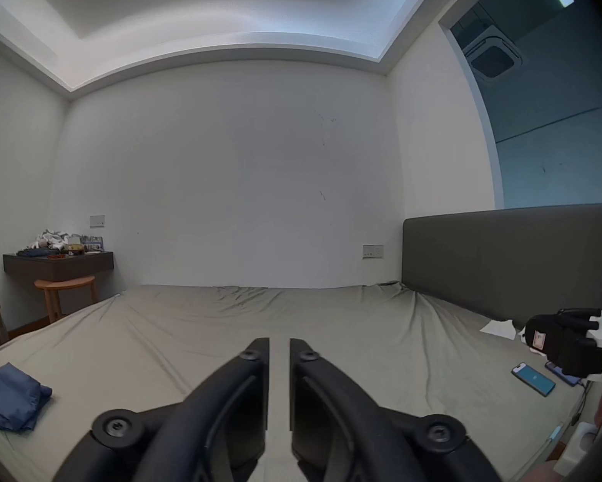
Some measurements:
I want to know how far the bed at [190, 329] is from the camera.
742 mm
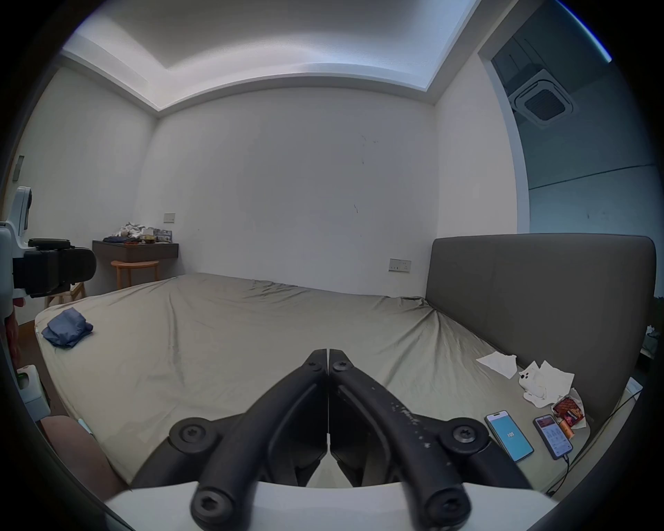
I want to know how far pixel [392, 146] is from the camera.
1388 mm
